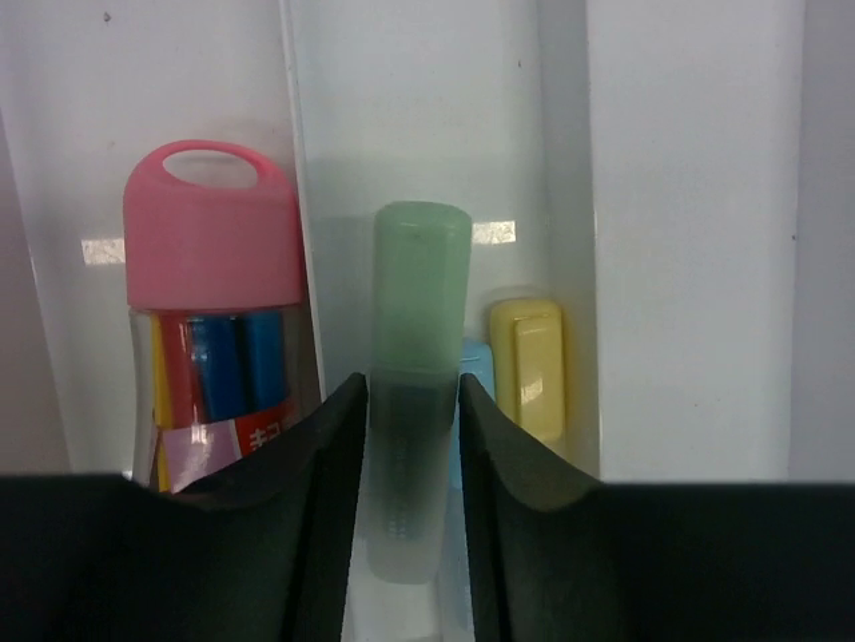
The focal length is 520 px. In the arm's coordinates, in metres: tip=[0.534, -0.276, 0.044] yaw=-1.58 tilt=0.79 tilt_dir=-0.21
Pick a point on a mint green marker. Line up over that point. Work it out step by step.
Mint green marker: pixel (421, 274)
Where the gripper would land: (407, 411)
Offset right in the image ≈ 0.003 m
Offset up in the image ≈ 0.038 m
Image right, in the arm's axes = (cos(yaw), sin(yaw)) = (cos(-1.58), sin(-1.58)) = (-0.009, -1.000)
Image up, in the arm's axes = (-sin(yaw), cos(yaw)) = (1.000, -0.009)
Move = offset right · image right + offset up · image up = 0.003 · (-0.009, -1.000) + 0.038 · (1.000, -0.009) = (0.038, -0.003) m
Goal = tip + move = (0.534, -0.276) + (0.038, -0.003) = (0.572, -0.279) m
Distance to move = √(0.038² + (-0.003)²) = 0.038 m
Lined up to begin with (within 0.02 m)? 0.038 ≥ 0.02, so no
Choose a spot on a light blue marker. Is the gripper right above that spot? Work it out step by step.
Light blue marker: pixel (477, 365)
Where the gripper would land: (407, 411)
Offset right in the image ≈ 0.023 m
Offset up in the image ≈ 0.011 m
Image right, in the arm's axes = (cos(yaw), sin(yaw)) = (cos(-1.58), sin(-1.58)) = (-0.009, -1.000)
Image up, in the arm's axes = (-sin(yaw), cos(yaw)) = (1.000, -0.009)
Move = offset right · image right + offset up · image up = 0.023 · (-0.009, -1.000) + 0.011 · (1.000, -0.009) = (0.011, -0.023) m
Goal = tip + move = (0.534, -0.276) + (0.011, -0.023) = (0.545, -0.299) m
Distance to move = √(0.011² + (-0.023)²) = 0.025 m
Lined up (within 0.02 m)? 0.025 ≥ 0.02, so no
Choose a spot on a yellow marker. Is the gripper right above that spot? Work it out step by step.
Yellow marker: pixel (524, 353)
Where the gripper would land: (407, 411)
Offset right in the image ≈ 0.037 m
Offset up in the image ≈ 0.015 m
Image right, in the arm's axes = (cos(yaw), sin(yaw)) = (cos(-1.58), sin(-1.58)) = (-0.009, -1.000)
Image up, in the arm's axes = (-sin(yaw), cos(yaw)) = (1.000, -0.009)
Move = offset right · image right + offset up · image up = 0.037 · (-0.009, -1.000) + 0.015 · (1.000, -0.009) = (0.015, -0.037) m
Goal = tip + move = (0.534, -0.276) + (0.015, -0.037) = (0.549, -0.313) m
Distance to move = √(0.015² + (-0.037)²) = 0.040 m
Lined up (within 0.02 m)? 0.040 ≥ 0.02, so no
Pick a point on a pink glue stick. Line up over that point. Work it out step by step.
Pink glue stick: pixel (215, 241)
Where the gripper would land: (407, 411)
Offset right in the image ≈ -0.045 m
Offset up in the image ≈ 0.045 m
Image right, in the arm's axes = (cos(yaw), sin(yaw)) = (cos(-1.58), sin(-1.58)) = (-0.009, -1.000)
Image up, in the arm's axes = (-sin(yaw), cos(yaw)) = (1.000, -0.009)
Move = offset right · image right + offset up · image up = -0.045 · (-0.009, -1.000) + 0.045 · (1.000, -0.009) = (0.045, 0.045) m
Goal = tip + move = (0.534, -0.276) + (0.045, 0.045) = (0.579, -0.231) m
Distance to move = √(0.045² + 0.045²) = 0.064 m
Lined up to begin with (within 0.02 m)? 0.064 ≥ 0.02, so no
